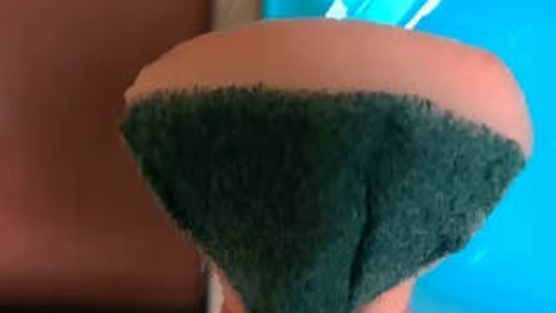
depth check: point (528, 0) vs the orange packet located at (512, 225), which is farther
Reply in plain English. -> I can't tell, because I don't see any orange packet.
